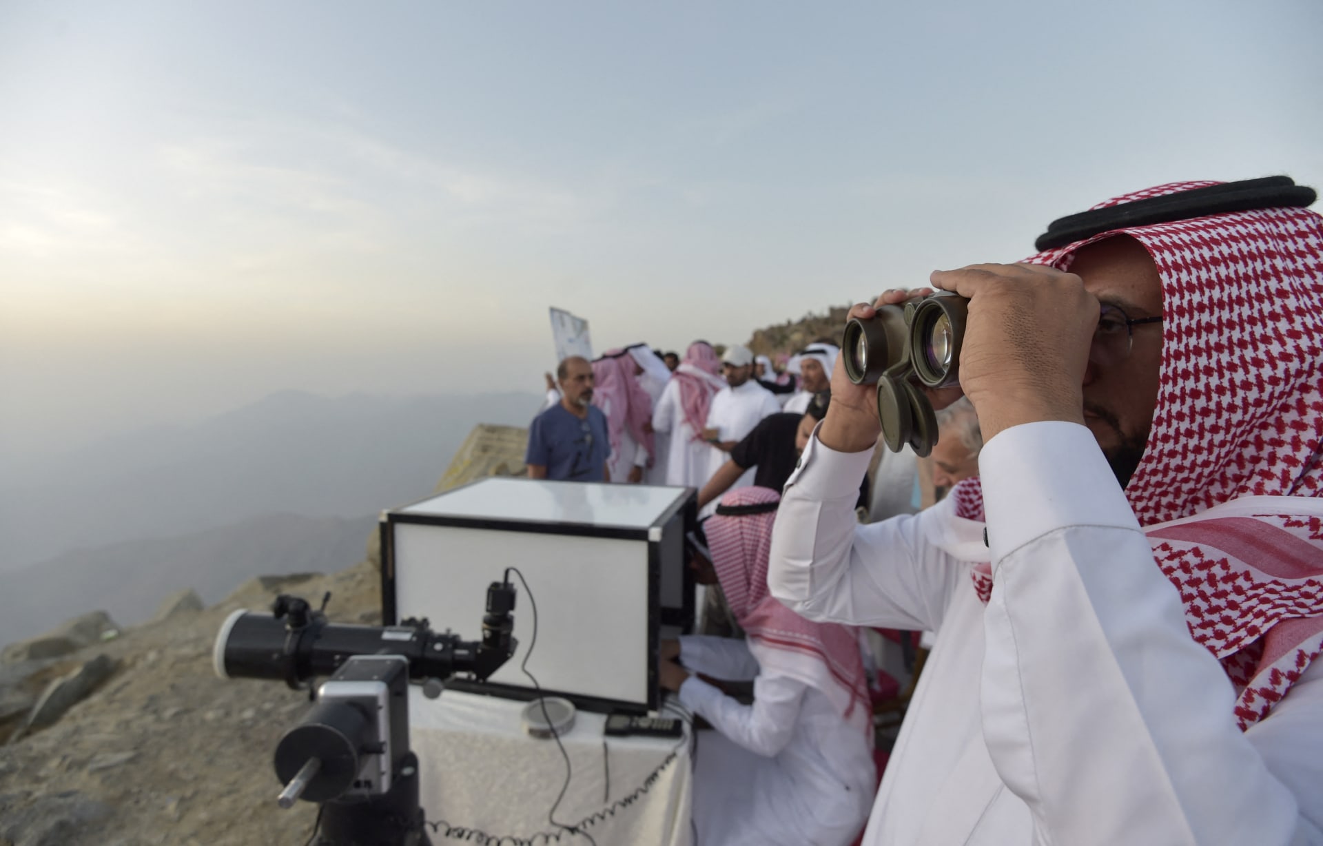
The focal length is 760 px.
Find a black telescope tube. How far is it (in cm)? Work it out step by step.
Location: (329, 648)
Edge pixels: (217, 645), (474, 650)
Apparent span = √((474 − 217)² + (650 − 645)²) = 257 px
Real span ≈ 33.6 cm
Depth = focal length × real span / apparent span = 760 × 33.6 / 257 = 99.4 cm
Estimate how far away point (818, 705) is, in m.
1.248
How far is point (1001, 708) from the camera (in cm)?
47.8
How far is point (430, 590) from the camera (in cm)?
124.6
